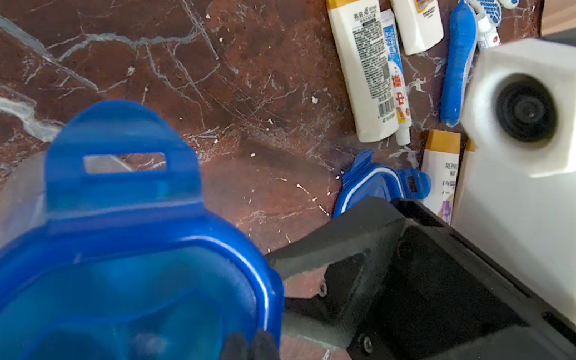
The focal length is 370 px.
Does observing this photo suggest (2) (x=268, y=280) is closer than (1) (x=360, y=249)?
Yes

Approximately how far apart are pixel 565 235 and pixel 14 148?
23.2 cm

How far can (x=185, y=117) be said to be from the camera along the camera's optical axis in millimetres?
227

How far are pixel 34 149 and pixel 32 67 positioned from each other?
0.130ft

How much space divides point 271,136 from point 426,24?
0.155 metres

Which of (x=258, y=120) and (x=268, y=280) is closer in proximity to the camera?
(x=268, y=280)

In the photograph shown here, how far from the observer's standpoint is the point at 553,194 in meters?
0.126

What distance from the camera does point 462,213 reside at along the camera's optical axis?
0.166 meters

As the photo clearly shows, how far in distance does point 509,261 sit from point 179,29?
0.638 ft

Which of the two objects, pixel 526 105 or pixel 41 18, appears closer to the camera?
pixel 526 105

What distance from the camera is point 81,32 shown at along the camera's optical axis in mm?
182

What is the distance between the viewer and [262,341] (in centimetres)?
9.2

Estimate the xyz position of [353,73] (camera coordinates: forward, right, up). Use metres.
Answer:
(0.280, 0.048, 0.075)

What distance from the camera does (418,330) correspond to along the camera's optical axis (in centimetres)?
16.1

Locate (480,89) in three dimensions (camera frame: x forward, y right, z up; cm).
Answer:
(12.5, 6.1, 2.8)

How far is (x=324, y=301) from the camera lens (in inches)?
6.99

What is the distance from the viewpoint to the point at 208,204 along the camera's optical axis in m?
0.249
